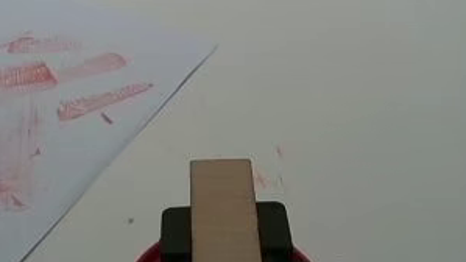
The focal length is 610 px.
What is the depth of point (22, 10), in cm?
29.4
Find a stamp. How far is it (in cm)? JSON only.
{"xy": [223, 237], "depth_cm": 15.0}
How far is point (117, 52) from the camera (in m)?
0.27
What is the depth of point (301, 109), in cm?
25.2
